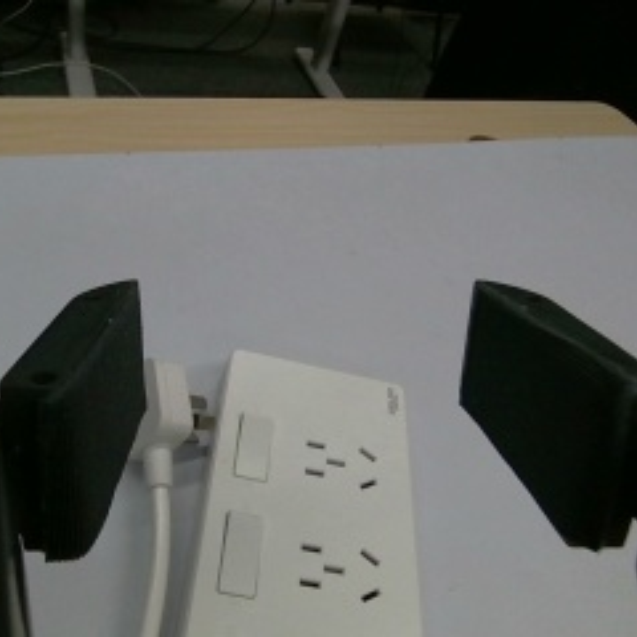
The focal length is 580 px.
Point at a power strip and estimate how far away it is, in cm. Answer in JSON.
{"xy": [303, 561], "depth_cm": 21.2}
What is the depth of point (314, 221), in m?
0.38
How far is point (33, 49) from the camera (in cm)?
176.1
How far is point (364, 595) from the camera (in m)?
0.21
